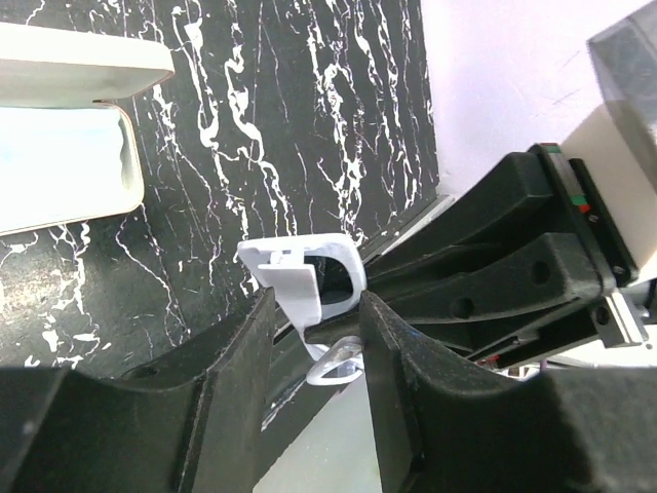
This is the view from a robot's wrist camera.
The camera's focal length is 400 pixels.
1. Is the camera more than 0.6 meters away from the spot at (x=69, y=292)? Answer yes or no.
no
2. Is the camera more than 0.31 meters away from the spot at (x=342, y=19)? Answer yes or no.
yes
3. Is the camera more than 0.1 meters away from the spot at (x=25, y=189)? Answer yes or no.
yes
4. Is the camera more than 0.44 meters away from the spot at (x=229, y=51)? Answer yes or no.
no
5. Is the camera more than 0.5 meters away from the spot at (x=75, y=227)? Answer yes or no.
no
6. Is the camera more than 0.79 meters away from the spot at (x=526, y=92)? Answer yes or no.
no
